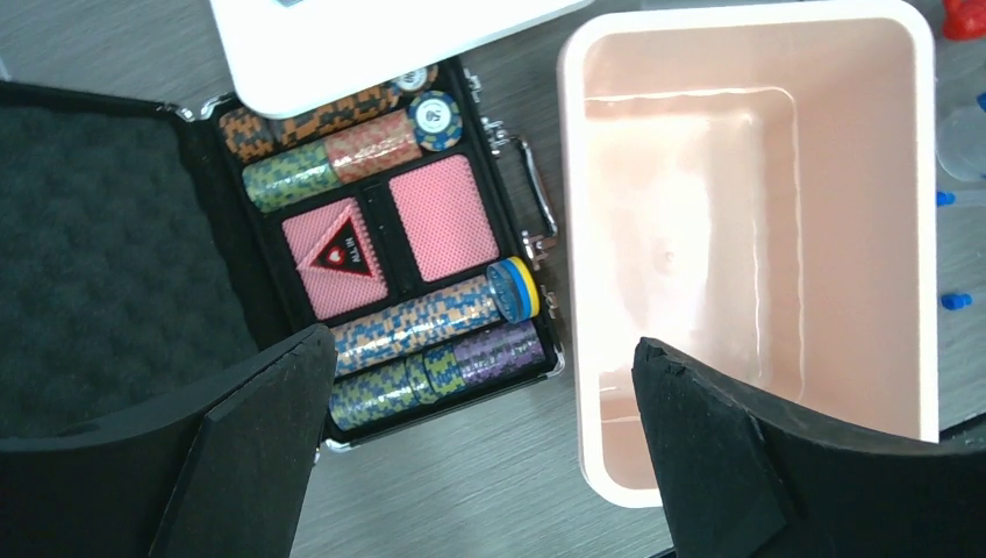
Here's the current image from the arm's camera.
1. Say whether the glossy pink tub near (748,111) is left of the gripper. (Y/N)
N
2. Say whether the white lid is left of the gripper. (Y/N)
Y
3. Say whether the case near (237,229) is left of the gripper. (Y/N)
Y
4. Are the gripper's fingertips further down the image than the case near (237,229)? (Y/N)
Y
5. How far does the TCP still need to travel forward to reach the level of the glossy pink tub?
294 millimetres
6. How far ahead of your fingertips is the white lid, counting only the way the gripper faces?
300 millimetres
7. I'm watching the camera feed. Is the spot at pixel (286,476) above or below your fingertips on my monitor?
below
